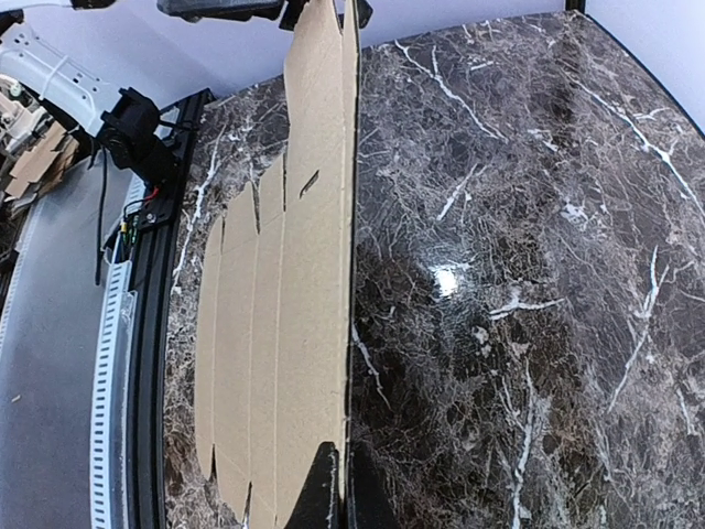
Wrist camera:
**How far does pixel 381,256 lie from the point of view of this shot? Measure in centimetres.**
36.7 centimetres

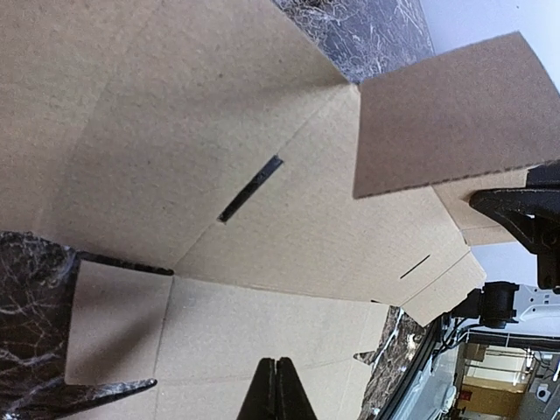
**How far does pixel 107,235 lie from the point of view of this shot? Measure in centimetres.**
8.8 centimetres

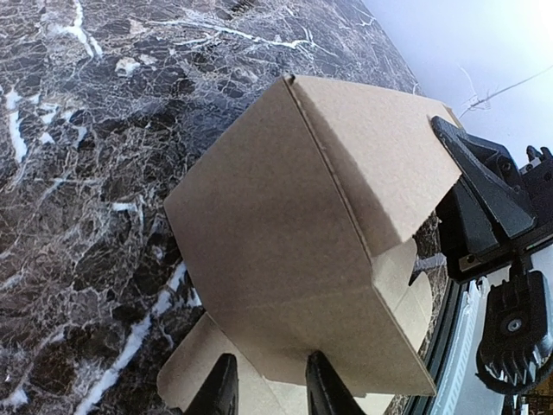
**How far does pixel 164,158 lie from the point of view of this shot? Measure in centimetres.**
14.1 centimetres

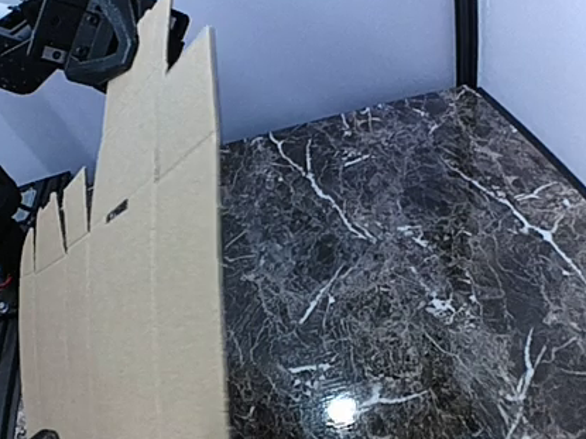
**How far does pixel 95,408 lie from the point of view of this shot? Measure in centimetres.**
19.5 centimetres

